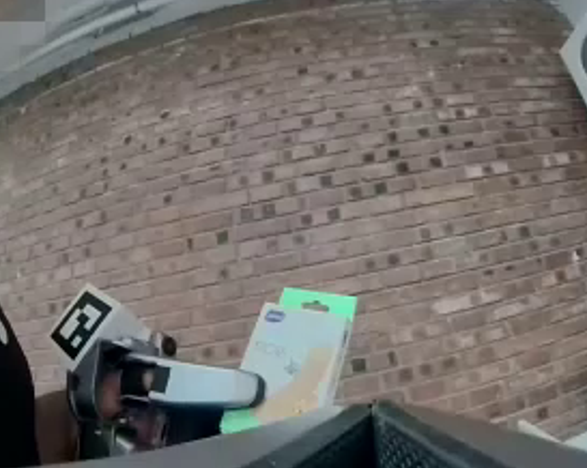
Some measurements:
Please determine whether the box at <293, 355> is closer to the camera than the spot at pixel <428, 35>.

yes

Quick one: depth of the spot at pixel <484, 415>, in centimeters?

roughly 77.3 centimeters

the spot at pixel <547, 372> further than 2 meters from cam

no

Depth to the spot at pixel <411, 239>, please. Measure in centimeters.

roughly 95.0 centimeters

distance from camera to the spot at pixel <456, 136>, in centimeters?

roughly 100.8 centimeters

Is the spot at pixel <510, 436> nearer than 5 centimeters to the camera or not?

no

